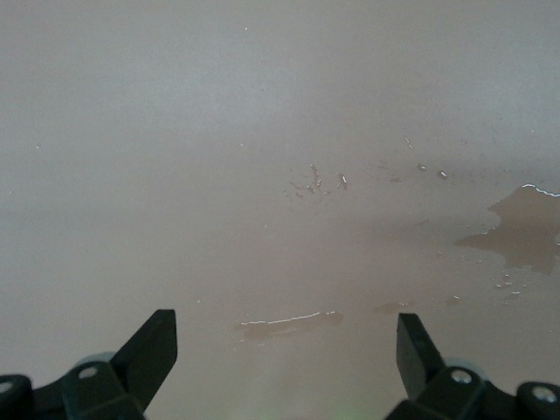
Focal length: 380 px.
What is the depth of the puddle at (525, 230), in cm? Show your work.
Actual size: about 13.2 cm
Edges: (512, 266), (540, 189)
Size in the image = sqrt((540 - 512)^2 + (266 - 189)^2) = 82 px
Depth = focal length * actual size / size in the image = 380 * 13.2 / 82 = 61.2 cm
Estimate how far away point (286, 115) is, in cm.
58.7
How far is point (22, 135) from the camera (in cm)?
61.6
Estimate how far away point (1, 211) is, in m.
0.644
